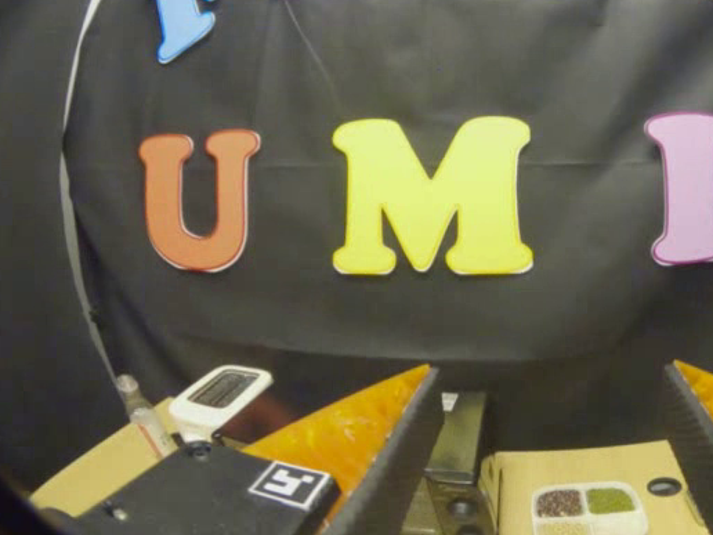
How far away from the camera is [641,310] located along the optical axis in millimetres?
648

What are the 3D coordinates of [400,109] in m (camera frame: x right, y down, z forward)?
(0.064, -0.317, 0.750)

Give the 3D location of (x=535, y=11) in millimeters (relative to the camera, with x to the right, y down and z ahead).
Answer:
(278, -523, 623)

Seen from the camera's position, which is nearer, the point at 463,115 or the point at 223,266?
the point at 463,115

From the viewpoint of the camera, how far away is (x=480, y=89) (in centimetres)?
69.6

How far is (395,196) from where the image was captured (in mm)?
780

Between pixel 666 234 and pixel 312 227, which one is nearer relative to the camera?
pixel 666 234

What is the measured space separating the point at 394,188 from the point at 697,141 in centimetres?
54.2

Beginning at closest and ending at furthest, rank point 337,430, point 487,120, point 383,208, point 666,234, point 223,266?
point 337,430, point 666,234, point 487,120, point 383,208, point 223,266

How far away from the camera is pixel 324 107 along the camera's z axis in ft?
2.594

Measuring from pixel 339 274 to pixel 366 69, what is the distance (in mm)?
428

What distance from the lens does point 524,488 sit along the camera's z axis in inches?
23.43

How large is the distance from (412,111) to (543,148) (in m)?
0.247

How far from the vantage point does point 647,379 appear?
0.671 meters

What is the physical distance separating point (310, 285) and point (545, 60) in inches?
24.99

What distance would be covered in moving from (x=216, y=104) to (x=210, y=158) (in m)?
0.125

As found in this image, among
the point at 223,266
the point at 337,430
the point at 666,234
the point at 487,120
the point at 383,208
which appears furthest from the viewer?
the point at 223,266

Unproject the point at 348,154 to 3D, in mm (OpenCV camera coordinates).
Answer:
(-21, -229, 794)

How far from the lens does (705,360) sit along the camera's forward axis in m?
0.621

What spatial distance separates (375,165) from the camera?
78.3 centimetres

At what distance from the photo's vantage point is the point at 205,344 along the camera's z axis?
3.046 feet

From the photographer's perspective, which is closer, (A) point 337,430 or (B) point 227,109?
(A) point 337,430

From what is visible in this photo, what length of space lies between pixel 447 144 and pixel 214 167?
18.95 inches
